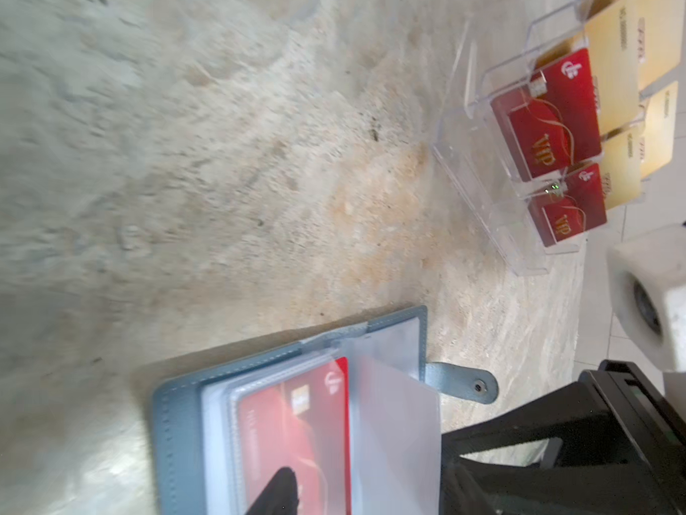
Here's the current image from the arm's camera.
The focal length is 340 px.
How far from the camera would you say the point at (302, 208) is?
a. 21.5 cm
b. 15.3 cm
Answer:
b.
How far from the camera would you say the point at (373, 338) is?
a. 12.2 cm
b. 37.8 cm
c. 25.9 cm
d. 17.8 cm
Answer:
d.
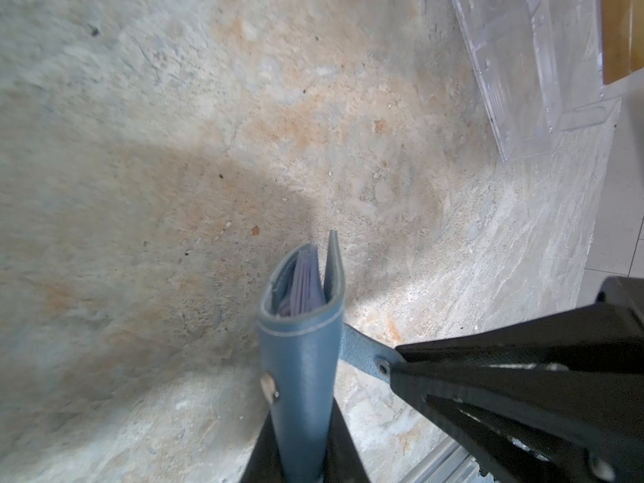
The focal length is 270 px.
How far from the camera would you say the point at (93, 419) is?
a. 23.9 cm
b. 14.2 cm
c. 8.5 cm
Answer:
c.
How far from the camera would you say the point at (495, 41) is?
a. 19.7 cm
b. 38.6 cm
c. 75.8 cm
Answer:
a.
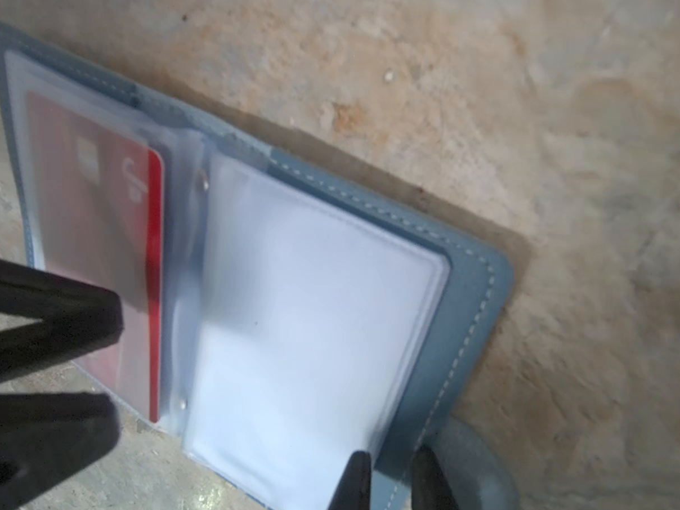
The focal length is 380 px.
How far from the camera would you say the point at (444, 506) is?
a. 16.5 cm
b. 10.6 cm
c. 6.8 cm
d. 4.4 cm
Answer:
c.
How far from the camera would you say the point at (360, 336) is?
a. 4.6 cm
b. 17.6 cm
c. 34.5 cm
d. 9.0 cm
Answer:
d.
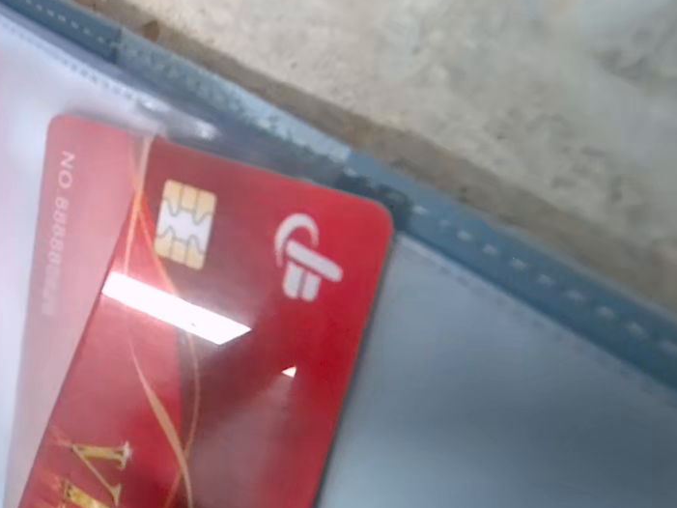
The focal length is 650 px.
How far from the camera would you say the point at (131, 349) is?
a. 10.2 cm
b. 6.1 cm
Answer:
a.
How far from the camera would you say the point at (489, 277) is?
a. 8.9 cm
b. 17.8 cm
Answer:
a.
